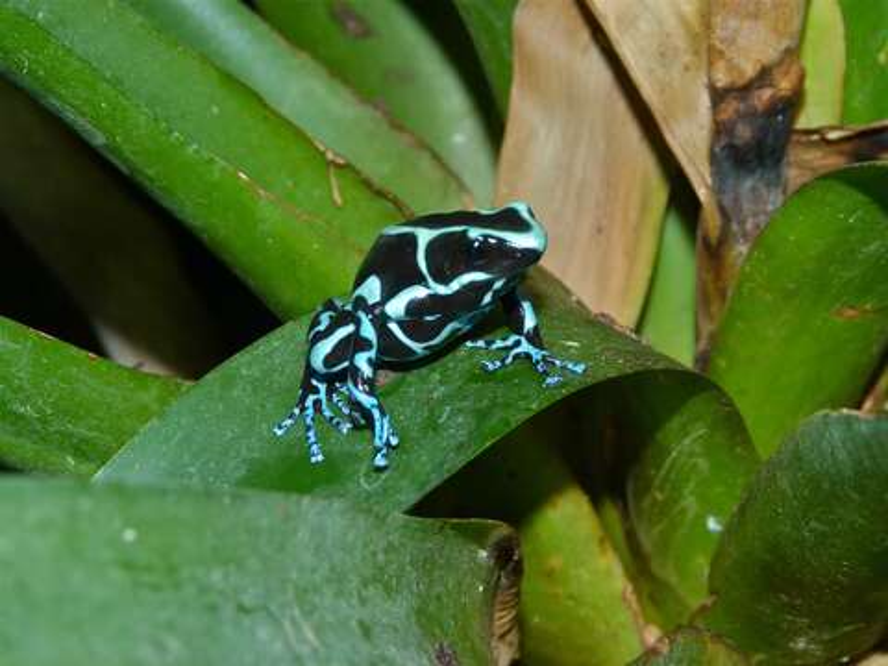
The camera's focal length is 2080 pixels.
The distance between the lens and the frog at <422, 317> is 8.1 in.
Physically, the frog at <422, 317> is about 1.3 in in length.
